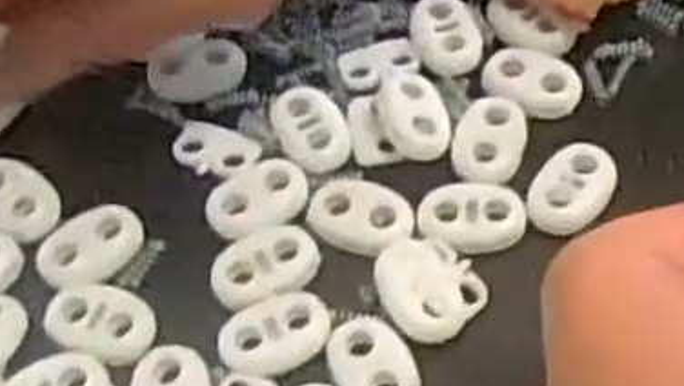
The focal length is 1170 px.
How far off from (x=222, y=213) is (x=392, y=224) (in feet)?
0.118

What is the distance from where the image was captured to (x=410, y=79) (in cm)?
26.2

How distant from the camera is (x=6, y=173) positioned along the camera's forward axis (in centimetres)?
26.0

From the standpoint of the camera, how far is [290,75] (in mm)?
272

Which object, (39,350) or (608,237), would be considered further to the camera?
(39,350)

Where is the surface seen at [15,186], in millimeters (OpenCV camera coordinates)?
(-71, -1, 259)

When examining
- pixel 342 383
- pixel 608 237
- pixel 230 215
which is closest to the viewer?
pixel 608 237

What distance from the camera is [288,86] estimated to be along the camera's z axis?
27.0 cm

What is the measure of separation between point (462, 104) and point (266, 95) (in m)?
0.045

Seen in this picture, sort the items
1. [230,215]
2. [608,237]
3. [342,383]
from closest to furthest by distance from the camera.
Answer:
[608,237] < [342,383] < [230,215]

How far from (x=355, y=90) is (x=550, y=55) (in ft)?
0.148

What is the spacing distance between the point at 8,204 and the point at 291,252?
6.4 cm

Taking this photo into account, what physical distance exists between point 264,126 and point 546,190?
6.5 cm

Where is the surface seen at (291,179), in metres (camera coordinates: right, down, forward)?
(-0.011, -0.003, 0.253)

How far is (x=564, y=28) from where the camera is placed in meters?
0.266

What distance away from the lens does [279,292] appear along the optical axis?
0.780 feet

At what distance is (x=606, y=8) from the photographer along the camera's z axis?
0.884 feet

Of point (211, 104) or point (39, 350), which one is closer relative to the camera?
point (39, 350)

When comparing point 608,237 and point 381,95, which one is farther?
point 381,95

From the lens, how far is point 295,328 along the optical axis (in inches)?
9.14

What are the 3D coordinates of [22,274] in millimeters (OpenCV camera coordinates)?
(-66, 17, 249)

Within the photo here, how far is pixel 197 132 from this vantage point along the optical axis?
0.870 ft
